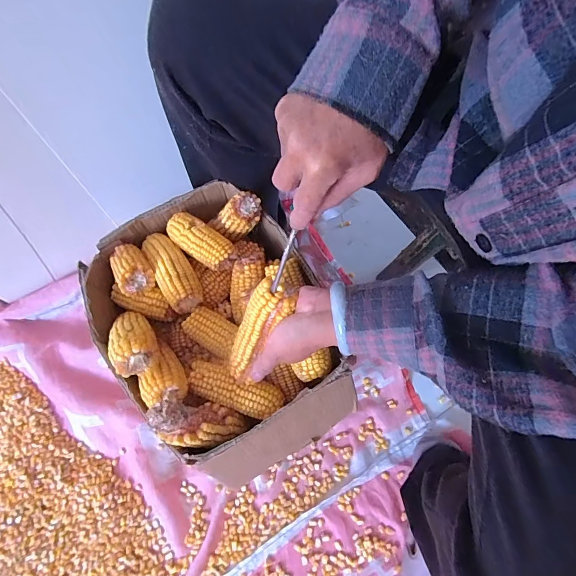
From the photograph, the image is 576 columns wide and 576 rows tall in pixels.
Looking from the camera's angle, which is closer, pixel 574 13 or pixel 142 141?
pixel 574 13

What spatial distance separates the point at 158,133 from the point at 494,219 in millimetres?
589

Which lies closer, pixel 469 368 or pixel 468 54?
pixel 469 368

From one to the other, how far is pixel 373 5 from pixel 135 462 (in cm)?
67.3

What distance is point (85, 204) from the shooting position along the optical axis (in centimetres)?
63.5

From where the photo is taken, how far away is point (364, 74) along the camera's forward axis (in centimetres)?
21.2

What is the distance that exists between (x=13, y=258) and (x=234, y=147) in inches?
18.07

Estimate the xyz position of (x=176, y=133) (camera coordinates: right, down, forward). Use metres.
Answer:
(-0.148, -0.205, 0.470)

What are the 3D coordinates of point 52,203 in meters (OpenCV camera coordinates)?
(-0.397, -0.142, 0.596)

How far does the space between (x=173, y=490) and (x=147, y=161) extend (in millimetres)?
582

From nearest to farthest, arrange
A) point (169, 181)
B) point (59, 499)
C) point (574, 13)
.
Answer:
point (574, 13) < point (59, 499) < point (169, 181)

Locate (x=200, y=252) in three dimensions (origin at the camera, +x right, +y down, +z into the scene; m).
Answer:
(-0.117, -0.047, 0.474)

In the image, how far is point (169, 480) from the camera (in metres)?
0.589

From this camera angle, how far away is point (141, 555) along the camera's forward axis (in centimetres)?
54.9

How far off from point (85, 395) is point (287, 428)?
0.416 metres

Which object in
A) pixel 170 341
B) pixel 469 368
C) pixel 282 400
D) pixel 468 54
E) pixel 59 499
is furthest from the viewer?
pixel 59 499

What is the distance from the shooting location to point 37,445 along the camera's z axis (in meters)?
0.605

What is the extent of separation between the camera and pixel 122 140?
60.5 cm

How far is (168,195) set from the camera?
72.3 centimetres

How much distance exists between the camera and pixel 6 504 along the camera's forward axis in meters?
0.557

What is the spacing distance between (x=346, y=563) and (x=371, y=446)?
0.175m

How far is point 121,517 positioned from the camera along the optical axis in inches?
22.27

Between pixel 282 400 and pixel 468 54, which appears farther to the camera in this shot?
pixel 282 400
